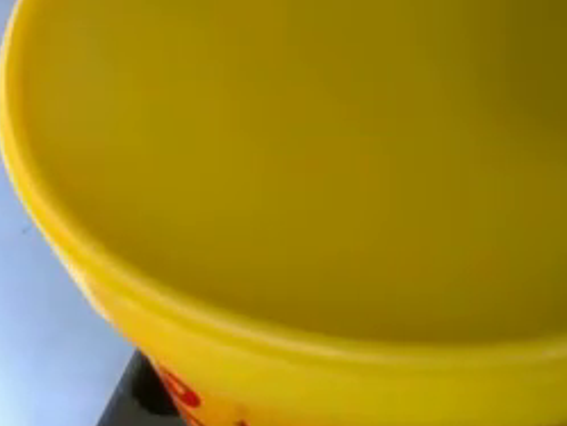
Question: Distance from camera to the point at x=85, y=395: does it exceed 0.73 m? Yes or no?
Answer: No.

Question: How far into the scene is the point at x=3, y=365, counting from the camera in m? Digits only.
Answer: 0.314

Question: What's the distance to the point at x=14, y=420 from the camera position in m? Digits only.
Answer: 0.298

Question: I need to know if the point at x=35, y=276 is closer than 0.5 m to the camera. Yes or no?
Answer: Yes.

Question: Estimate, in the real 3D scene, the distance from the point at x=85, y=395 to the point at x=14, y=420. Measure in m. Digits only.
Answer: 0.029

